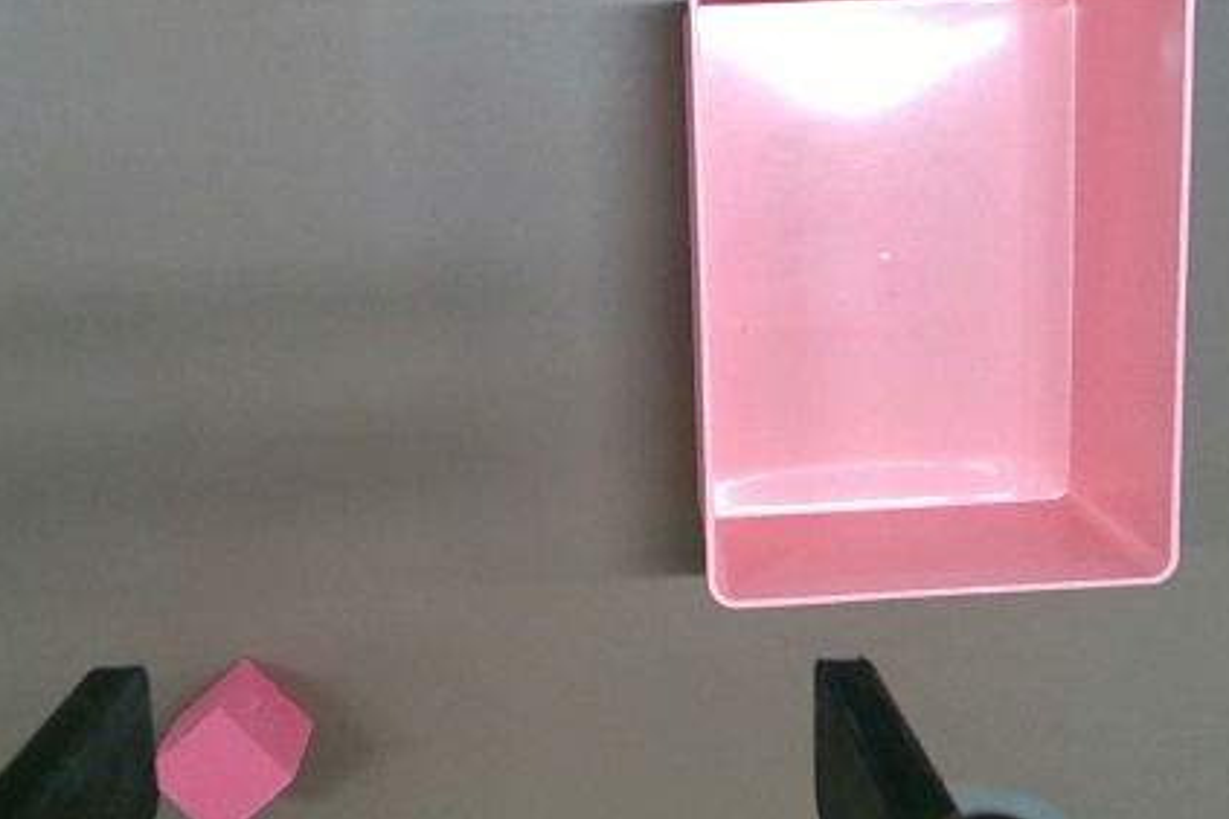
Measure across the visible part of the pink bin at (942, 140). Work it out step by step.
Real span ≈ 25.1 cm
Opposite edges: (694, 281), (1182, 267)
Span in pixels = √((1182 − 694)² + (281 − 267)²) = 488 px
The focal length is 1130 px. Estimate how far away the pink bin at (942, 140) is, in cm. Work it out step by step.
Depth = focal length × real span / span in pixels = 1130 × 25.1 / 488 = 58.1 cm
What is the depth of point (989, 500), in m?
0.67
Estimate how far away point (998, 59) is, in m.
0.63
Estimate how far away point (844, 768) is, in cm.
13.2
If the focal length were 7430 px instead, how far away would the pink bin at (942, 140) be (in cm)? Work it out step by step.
Depth = focal length × real span / span in pixels = 7430 × 25.1 / 488 = 382.2 cm
